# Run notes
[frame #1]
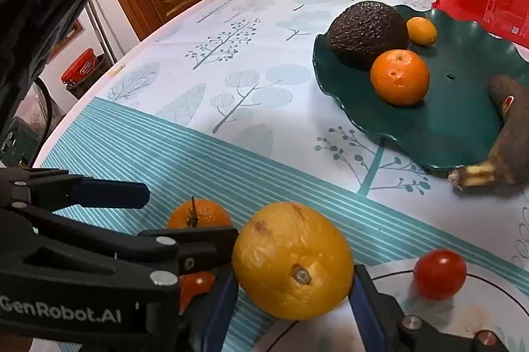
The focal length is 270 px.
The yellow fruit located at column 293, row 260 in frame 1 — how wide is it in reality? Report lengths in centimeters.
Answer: 5cm
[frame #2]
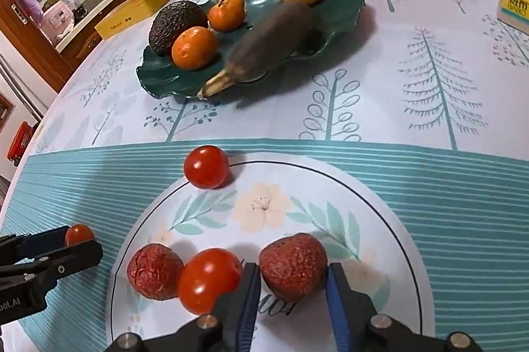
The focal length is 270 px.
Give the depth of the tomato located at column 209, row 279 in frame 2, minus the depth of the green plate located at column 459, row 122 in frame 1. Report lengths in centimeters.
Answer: -6cm
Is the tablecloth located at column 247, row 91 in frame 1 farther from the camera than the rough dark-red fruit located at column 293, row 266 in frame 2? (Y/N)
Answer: Y
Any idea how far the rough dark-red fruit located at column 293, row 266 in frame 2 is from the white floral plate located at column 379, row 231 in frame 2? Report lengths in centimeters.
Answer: 5cm
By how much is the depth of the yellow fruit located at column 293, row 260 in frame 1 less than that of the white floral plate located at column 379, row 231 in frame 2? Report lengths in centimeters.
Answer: 3cm
